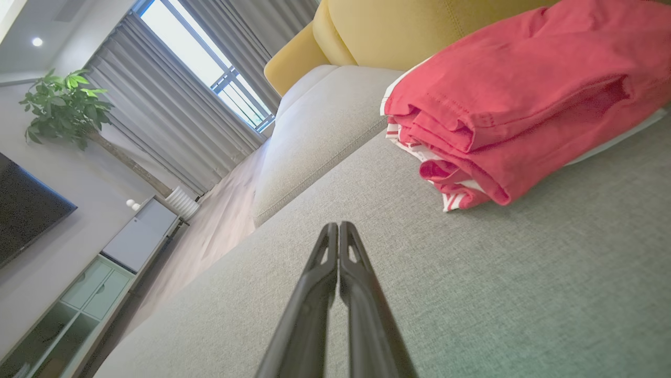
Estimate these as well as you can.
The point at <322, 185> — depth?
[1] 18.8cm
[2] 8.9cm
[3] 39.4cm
[3]
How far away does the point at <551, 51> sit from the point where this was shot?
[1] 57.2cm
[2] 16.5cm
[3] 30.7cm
[2]
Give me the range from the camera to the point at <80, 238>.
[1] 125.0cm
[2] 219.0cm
[2]
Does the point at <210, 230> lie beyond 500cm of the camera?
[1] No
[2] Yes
[1]
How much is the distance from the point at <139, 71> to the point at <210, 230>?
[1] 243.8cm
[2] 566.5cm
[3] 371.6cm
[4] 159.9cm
[1]
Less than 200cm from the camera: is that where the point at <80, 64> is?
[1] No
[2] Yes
[1]
